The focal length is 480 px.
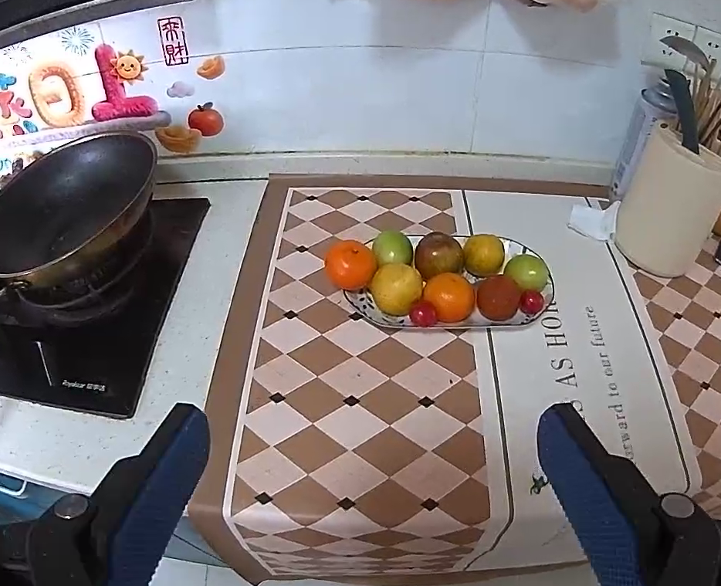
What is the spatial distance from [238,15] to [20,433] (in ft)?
2.10

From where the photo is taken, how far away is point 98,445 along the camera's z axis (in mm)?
470

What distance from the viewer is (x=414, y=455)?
0.47m

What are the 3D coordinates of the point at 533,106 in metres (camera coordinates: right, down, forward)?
(0.277, -0.297, 0.680)

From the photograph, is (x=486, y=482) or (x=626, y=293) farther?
(x=626, y=293)

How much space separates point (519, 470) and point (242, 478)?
11.34 inches

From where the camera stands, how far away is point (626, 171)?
0.68 metres

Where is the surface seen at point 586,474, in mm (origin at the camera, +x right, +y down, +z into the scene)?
(47, 39, 87)

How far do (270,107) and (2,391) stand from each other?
58.7 cm

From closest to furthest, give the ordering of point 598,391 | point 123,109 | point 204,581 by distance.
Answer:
point 598,391
point 123,109
point 204,581

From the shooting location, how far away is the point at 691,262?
23.66 inches

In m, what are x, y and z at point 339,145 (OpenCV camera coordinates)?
(-0.036, -0.243, 0.755)

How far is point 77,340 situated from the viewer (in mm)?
560

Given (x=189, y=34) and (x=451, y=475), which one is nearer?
(x=451, y=475)

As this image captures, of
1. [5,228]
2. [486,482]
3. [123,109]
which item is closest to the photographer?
[486,482]

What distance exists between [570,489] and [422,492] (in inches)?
15.01

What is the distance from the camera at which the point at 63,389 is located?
1.671 feet

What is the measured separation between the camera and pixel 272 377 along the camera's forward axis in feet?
1.75

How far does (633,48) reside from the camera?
1.888 ft

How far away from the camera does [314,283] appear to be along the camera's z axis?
62.9cm

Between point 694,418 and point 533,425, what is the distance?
22.4cm

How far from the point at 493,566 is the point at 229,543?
1.212 feet

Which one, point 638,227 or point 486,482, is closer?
point 486,482
